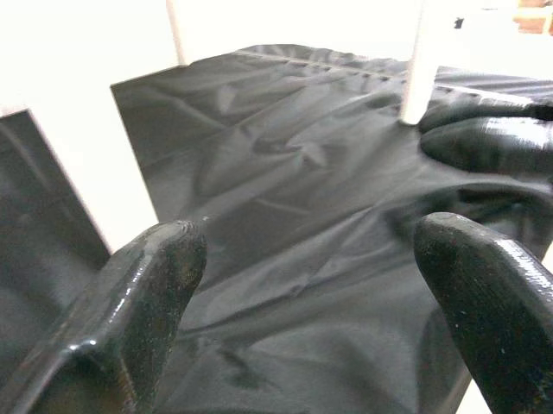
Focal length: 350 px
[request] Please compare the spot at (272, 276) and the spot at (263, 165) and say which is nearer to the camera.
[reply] the spot at (272, 276)
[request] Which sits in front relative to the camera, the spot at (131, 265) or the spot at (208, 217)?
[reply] the spot at (131, 265)
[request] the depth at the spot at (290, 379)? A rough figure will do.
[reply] approx. 6 inches
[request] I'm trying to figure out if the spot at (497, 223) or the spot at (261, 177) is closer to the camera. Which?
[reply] the spot at (497, 223)
